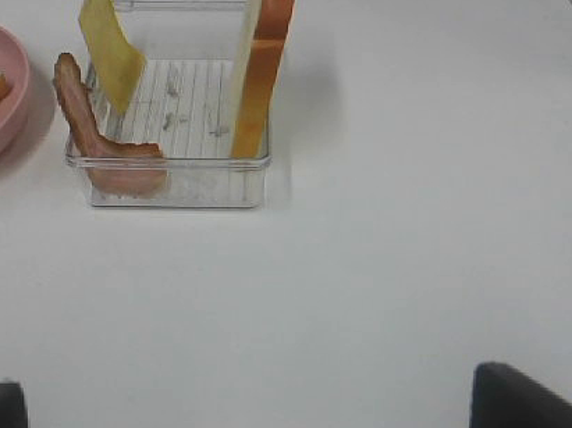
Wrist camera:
Input: How far in the gripper's pointing direction does the pinched strip lie beyond the fingertips? Answer in a sentence.
Output: To be level with the pinched strip, the gripper must still advance 13.6 inches.
Input: How far do I shift left or right to line up with the pinched strip? Answer in a sentence.
Output: The TCP must translate sideways to align with the pinched strip, by 3.0 inches to the left.
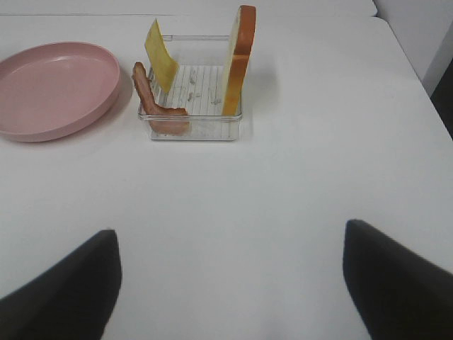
Input: How far in the gripper's pointing direction does the pinched strip lie beyond the fingertips? Answer in a sentence.
Output: To be level with the pinched strip, the gripper must still advance 13.6 inches.
Input: How far do I shift left or right to line up with the pinched strip? Answer in a sentence.
Output: The TCP must translate sideways to align with the pinched strip, by 2.7 inches to the left.
